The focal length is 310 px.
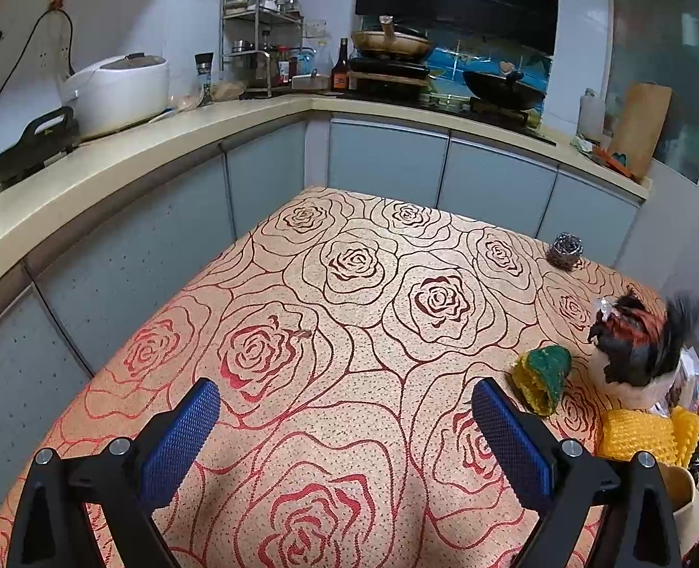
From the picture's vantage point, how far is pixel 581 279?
351 mm

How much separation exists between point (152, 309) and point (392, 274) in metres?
0.385

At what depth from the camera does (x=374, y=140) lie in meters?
0.885

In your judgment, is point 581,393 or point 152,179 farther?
point 152,179

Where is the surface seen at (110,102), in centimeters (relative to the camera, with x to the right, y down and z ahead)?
(-55.5, -43.4, 47.9)

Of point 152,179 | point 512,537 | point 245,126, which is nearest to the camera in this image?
point 512,537

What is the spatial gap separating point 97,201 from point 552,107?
64.09 inches

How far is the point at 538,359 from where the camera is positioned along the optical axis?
192mm

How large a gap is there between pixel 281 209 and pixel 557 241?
0.388 m

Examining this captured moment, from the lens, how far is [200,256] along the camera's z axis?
0.548 m

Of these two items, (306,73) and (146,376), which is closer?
(146,376)

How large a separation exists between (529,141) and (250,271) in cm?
88.2

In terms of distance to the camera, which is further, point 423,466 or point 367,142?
point 367,142

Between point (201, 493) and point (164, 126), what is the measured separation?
652 millimetres

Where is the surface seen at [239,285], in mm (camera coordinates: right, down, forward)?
(-106, 1, 290)

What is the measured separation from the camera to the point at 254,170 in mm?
677

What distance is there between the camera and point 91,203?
0.268 meters

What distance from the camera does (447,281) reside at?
0.317m

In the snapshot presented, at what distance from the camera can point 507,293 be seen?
0.307 m

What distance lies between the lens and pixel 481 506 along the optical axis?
14.2cm

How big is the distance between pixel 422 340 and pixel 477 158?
79.0cm

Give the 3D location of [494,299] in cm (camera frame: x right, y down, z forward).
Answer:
(14.9, 1.5, 29.8)

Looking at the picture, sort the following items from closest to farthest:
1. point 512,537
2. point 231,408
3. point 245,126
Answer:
point 512,537 < point 231,408 < point 245,126
